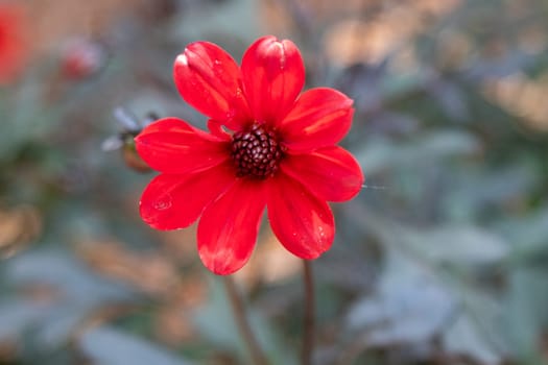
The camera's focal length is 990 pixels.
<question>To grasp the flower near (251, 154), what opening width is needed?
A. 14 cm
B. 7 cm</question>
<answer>B. 7 cm</answer>
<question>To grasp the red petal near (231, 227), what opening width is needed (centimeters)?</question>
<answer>2 cm.</answer>
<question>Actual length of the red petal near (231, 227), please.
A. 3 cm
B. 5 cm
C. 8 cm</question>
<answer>A. 3 cm</answer>
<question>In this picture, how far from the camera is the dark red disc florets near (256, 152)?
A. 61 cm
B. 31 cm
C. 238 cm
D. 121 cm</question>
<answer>B. 31 cm</answer>
